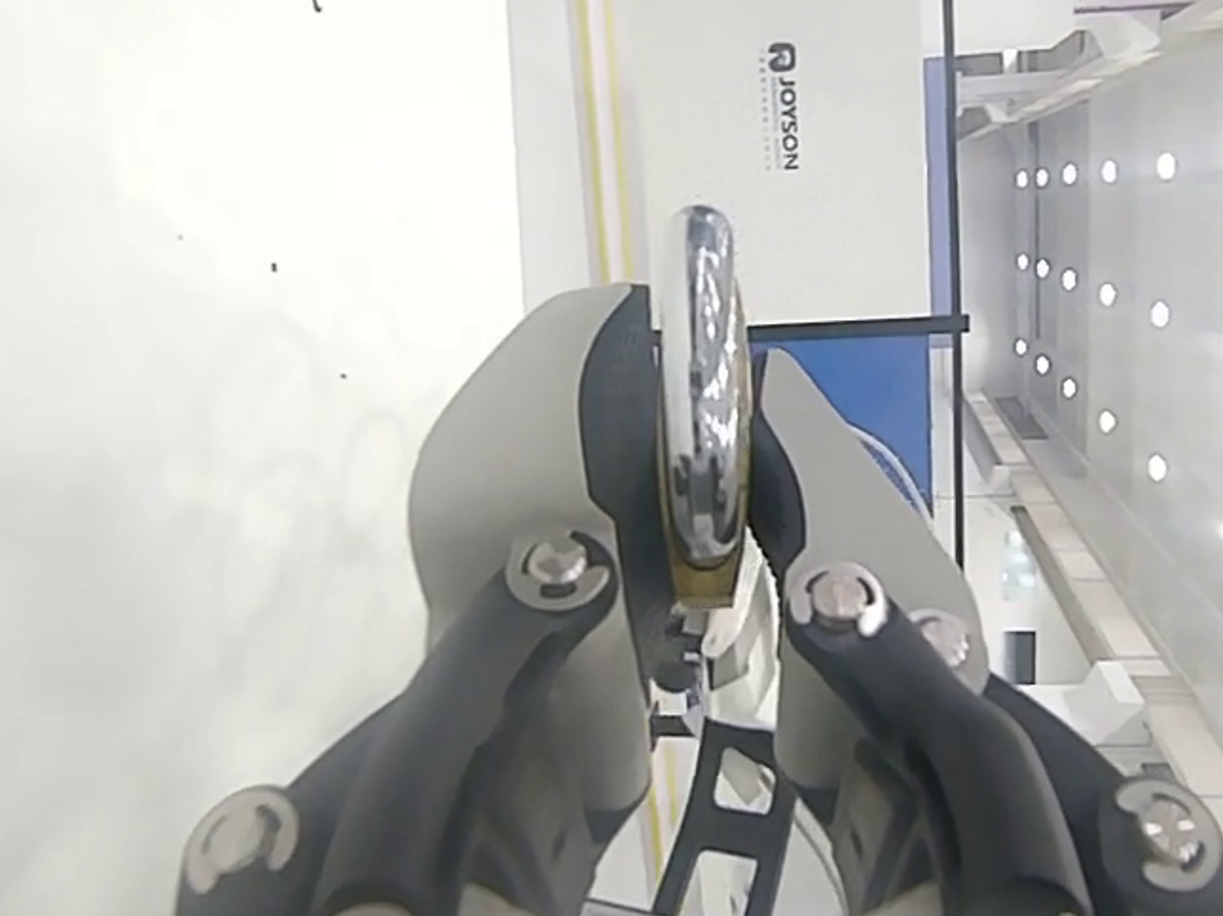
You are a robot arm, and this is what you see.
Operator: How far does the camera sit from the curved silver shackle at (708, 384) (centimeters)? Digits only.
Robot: 10.7
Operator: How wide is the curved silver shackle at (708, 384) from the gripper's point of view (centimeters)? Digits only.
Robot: 1.1
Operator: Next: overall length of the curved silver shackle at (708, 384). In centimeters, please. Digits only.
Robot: 4.5
